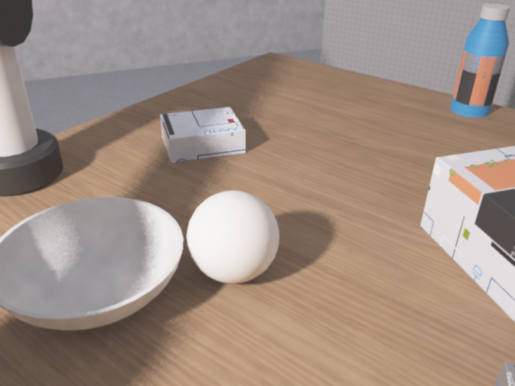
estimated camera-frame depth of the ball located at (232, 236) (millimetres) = 329
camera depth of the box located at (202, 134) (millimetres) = 518
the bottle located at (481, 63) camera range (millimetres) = 600
